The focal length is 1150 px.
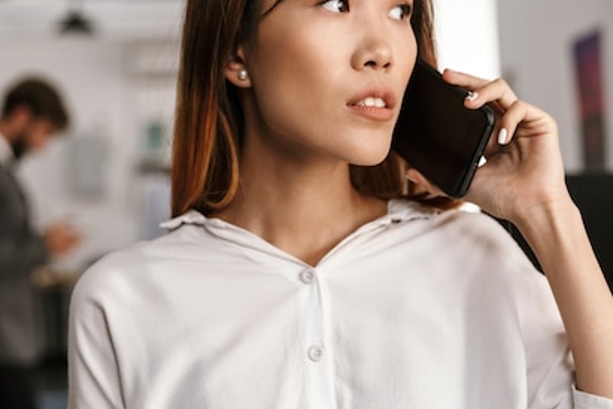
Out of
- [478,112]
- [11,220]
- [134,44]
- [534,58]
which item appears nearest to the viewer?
[478,112]

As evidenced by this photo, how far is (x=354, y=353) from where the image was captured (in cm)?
138

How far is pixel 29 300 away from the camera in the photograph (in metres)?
4.22

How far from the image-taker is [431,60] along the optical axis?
1.56 m

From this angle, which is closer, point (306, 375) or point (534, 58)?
point (306, 375)

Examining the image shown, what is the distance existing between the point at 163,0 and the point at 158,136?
57.7 inches

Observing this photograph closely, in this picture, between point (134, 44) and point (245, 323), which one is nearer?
point (245, 323)

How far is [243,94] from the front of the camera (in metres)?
1.53

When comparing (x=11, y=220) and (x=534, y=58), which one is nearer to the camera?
(x=11, y=220)

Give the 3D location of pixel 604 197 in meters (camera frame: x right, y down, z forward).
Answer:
(0.42, -0.01, 1.64)

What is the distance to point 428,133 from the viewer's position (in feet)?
4.79

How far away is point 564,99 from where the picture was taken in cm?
528

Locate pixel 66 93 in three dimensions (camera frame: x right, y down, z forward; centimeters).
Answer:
(-251, -116, 1196)

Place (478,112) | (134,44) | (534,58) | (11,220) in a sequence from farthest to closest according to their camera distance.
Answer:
(134,44), (534,58), (11,220), (478,112)

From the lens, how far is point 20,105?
415 centimetres

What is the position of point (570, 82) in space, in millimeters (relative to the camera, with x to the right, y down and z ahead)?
(1172, -540, 5121)

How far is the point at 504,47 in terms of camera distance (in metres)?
6.45

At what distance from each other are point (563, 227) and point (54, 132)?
3269 millimetres

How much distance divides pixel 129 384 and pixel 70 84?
11.0 meters

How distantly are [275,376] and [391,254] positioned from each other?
0.21 m

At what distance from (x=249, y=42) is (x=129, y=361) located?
0.42 m

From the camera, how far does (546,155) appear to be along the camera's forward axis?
135cm

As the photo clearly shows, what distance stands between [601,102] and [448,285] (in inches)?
131
